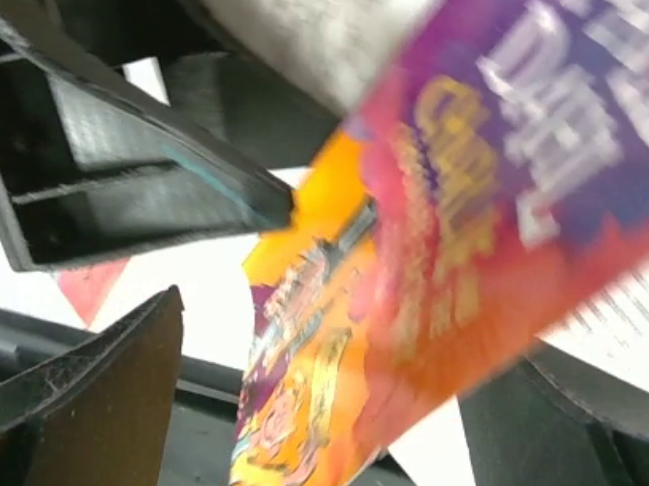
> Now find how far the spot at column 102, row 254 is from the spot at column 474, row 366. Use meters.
Roughly 0.118 meters.
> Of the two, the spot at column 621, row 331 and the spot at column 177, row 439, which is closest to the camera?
The spot at column 621, row 331.
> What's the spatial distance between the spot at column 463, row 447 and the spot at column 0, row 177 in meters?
roughly 0.210 meters
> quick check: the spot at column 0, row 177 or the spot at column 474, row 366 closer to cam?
The spot at column 474, row 366 is in front.
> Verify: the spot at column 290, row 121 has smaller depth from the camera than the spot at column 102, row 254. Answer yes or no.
No
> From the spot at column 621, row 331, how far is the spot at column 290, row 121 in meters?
I get 0.139 meters.
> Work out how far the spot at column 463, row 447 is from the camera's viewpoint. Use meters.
Approximately 0.272 meters.
